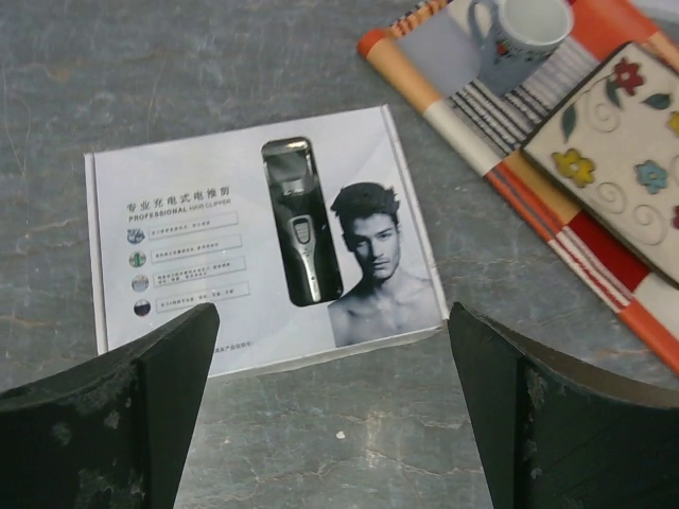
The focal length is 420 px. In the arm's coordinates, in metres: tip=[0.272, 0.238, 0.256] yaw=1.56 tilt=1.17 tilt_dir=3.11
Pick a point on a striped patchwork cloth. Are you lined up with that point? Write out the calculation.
Striped patchwork cloth: pixel (642, 299)
Where the gripper would land if it went straight down: (327, 352)
Error right in the picture: about 0.311 m
Error up in the picture: about 0.051 m
Picture right, in the arm's axes = (cos(yaw), sin(yaw)) = (cos(1.56), sin(1.56)) = (0.011, 1.000)
Picture up, in the arm's axes = (-sin(yaw), cos(yaw)) = (-1.000, 0.011)
Move = error right * picture right + error up * picture up = 0.311 * (0.011, 1.000) + 0.051 * (-1.000, 0.011) = (-0.048, 0.312) m
Target = tip + move = (0.272, 0.238) + (-0.048, 0.312) = (0.224, 0.550) m
Distance to move = sqrt((-0.048)^2 + 0.312^2) = 0.316 m
Lined up (within 0.02 m)? 0.316 >= 0.02, so no
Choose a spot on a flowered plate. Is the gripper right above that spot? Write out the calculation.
Flowered plate: pixel (607, 143)
Where the gripper would land if it went straight down: (327, 352)
Error right in the picture: about 0.304 m
Error up in the picture: about 0.219 m
Picture right, in the arm's axes = (cos(yaw), sin(yaw)) = (cos(1.56), sin(1.56)) = (0.011, 1.000)
Picture up, in the arm's axes = (-sin(yaw), cos(yaw)) = (-1.000, 0.011)
Move = error right * picture right + error up * picture up = 0.304 * (0.011, 1.000) + 0.219 * (-1.000, 0.011) = (-0.216, 0.306) m
Target = tip + move = (0.272, 0.238) + (-0.216, 0.306) = (0.056, 0.544) m
Distance to move = sqrt((-0.216)^2 + 0.306^2) = 0.375 m
Lined up (within 0.02 m)? 0.375 >= 0.02, so no
